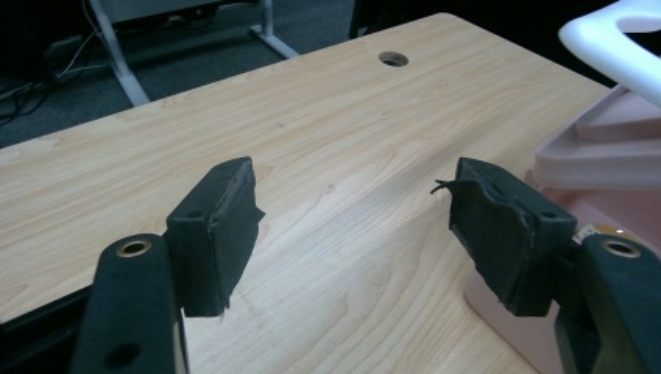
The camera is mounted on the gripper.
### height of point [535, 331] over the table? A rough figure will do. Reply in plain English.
It's 4 cm up.

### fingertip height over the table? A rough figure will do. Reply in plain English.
The tips are 19 cm up.

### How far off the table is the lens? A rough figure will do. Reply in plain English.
The camera is at 27 cm.

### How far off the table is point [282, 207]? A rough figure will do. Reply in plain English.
Its height is 0 cm.

